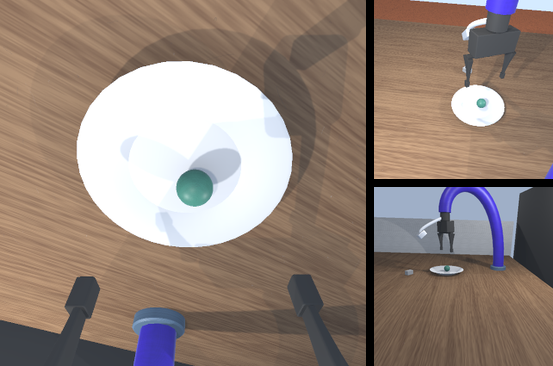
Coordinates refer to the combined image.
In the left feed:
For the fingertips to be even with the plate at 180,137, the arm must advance 0.109 metres.
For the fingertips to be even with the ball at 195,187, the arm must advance 0.080 metres.
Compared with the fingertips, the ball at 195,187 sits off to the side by 0.002 metres to the right.
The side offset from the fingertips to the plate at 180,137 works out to 0.009 metres to the left.
